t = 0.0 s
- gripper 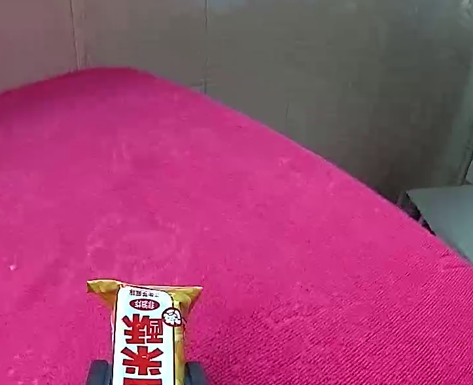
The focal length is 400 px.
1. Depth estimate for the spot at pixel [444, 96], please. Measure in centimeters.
124.8
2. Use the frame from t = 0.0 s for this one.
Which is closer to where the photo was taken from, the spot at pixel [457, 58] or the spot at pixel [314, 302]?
spot at pixel [314, 302]
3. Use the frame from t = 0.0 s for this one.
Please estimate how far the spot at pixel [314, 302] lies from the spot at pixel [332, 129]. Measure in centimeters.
74.4
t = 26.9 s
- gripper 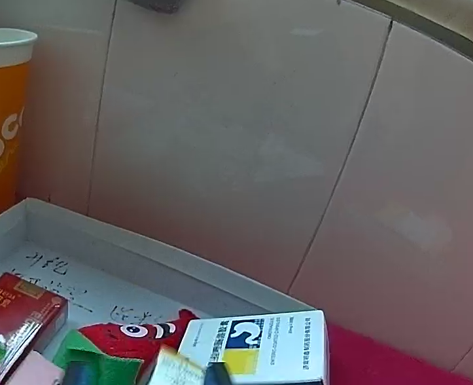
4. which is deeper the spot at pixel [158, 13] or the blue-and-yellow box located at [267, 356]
spot at pixel [158, 13]
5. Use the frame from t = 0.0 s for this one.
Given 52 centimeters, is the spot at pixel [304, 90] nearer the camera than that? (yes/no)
no
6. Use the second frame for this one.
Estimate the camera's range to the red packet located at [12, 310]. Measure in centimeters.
20.8
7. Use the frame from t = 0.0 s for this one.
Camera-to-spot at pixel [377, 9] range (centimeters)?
79.9
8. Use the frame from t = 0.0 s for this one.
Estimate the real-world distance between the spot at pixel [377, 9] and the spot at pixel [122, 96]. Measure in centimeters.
68.1
